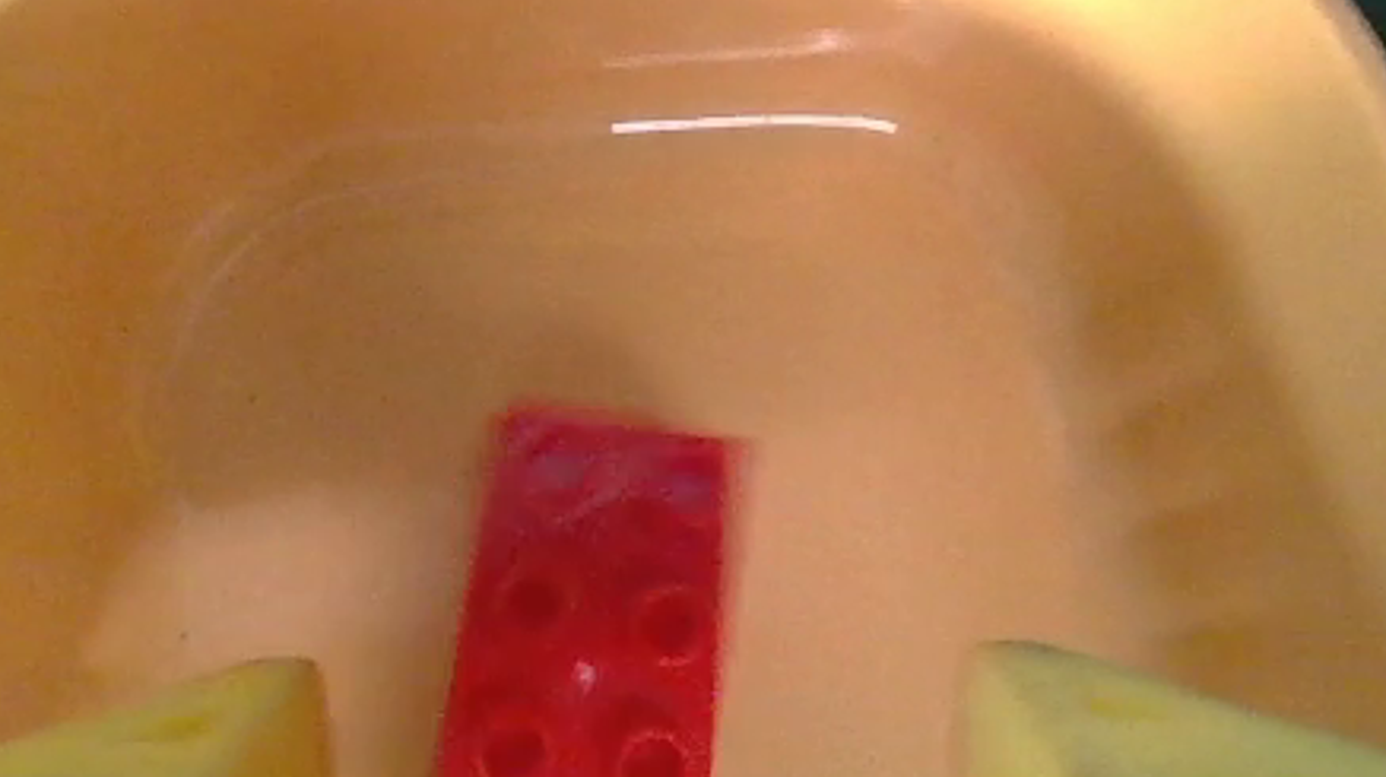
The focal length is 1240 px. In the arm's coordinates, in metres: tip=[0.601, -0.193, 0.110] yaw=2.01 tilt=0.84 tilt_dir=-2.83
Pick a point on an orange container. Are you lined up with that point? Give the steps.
Orange container: pixel (930, 293)
Where the gripper would land, going straight down: (575, 729)
Gap right in the picture: about 0.054 m
Gap up in the picture: about 0.062 m
Picture right, in the arm's axes = (cos(yaw), sin(yaw)) = (cos(2.01), sin(2.01)) = (-0.425, 0.905)
Picture up, in the arm's axes = (-sin(yaw), cos(yaw)) = (-0.905, -0.425)
Move = gap right * picture right + gap up * picture up = 0.054 * (-0.425, 0.905) + 0.062 * (-0.905, -0.425) = (-0.079, 0.023) m
Goal = tip + move = (0.601, -0.193) + (-0.079, 0.023) = (0.522, -0.170) m
Length of the move = sqrt((-0.079)^2 + 0.023^2) = 0.082 m
Lined up (within 0.02 m)? 0.082 >= 0.02, so no
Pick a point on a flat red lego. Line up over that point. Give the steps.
Flat red lego: pixel (578, 699)
Where the gripper would land, going straight down: (575, 729)
Gap right in the picture: about 0.001 m
Gap up in the picture: about 0.004 m
Picture right, in the arm's axes = (cos(yaw), sin(yaw)) = (cos(2.01), sin(2.01)) = (-0.425, 0.905)
Picture up, in the arm's axes = (-sin(yaw), cos(yaw)) = (-0.905, -0.425)
Move = gap right * picture right + gap up * picture up = 0.001 * (-0.425, 0.905) + 0.004 * (-0.905, -0.425) = (-0.004, -0.001) m
Goal = tip + move = (0.601, -0.193) + (-0.004, -0.001) = (0.597, -0.194) m
Length of the move = sqrt((-0.004)^2 + (-0.001)^2) = 0.004 m
Already lined up (within 0.02 m)? 0.004 < 0.02, so yes
